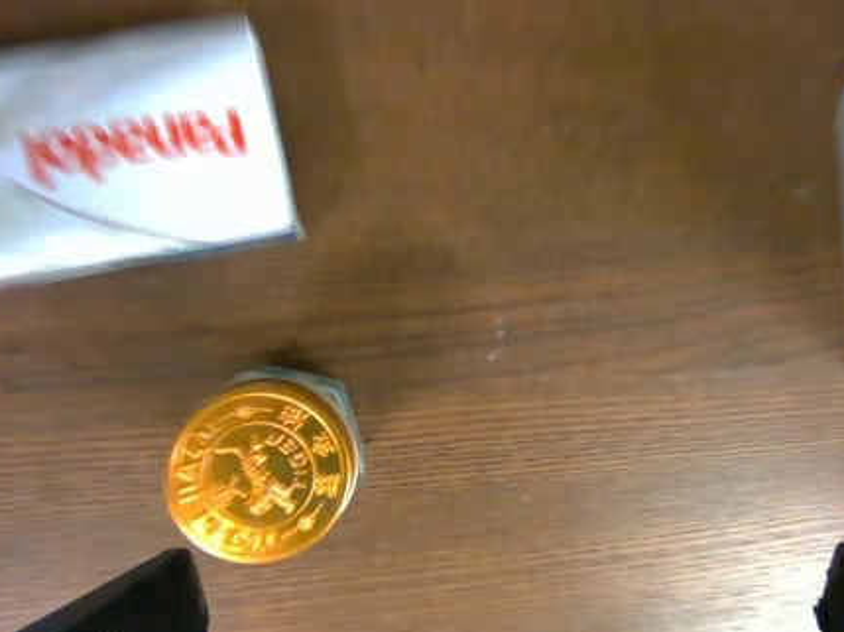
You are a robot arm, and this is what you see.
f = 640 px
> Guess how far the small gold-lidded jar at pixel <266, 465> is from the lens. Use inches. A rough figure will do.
5 inches.
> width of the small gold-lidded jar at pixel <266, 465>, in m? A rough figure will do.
0.04 meters.
